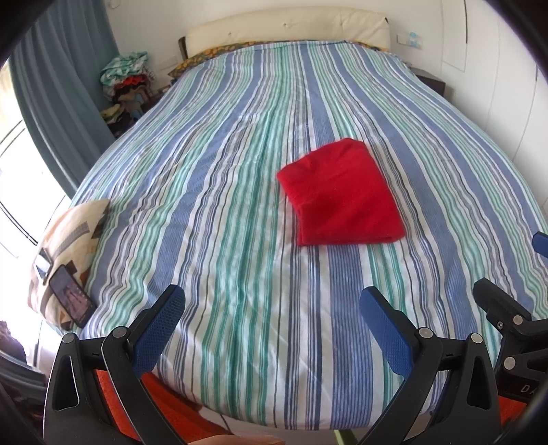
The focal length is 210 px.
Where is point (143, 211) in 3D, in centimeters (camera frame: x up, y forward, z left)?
(3.6, 42.7, 29.9)

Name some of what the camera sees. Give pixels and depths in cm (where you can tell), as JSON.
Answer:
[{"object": "dark phone", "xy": [73, 296]}, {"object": "striped bedspread", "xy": [212, 205], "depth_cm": 39.1}, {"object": "folded red garment", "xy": [343, 193], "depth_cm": 33.9}, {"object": "patterned cushion", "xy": [69, 246]}, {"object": "teal curtain", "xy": [51, 89]}]

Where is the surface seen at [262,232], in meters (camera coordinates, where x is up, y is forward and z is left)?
(-0.009, 0.340, 0.015)

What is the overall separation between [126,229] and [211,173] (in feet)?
0.789

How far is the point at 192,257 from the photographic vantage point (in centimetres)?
33.3

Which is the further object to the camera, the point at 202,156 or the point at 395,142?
the point at 202,156

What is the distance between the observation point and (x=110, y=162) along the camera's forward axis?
0.658 metres

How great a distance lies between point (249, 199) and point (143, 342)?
1.122ft

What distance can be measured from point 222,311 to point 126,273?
22.3 centimetres

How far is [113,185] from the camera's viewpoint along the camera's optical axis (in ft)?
1.765

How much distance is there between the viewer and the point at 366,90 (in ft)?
2.252

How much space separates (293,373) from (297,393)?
2.6cm

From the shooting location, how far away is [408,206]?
319mm

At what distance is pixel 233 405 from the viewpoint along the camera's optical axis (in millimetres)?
188

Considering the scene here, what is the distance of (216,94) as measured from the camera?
89.9 centimetres

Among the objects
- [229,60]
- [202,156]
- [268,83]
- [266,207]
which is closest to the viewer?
[266,207]

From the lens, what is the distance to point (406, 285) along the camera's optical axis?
0.242 m

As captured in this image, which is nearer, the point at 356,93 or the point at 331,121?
the point at 331,121
